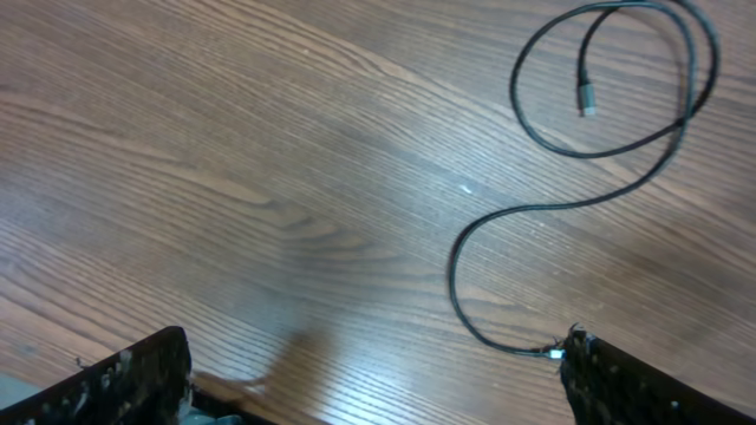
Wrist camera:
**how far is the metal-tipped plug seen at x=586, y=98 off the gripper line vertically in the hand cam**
up: 1.3 centimetres

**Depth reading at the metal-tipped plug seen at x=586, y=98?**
34.8 centimetres

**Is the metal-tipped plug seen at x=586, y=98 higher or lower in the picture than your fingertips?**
higher

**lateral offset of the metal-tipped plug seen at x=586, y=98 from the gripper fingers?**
right: 18.9 centimetres

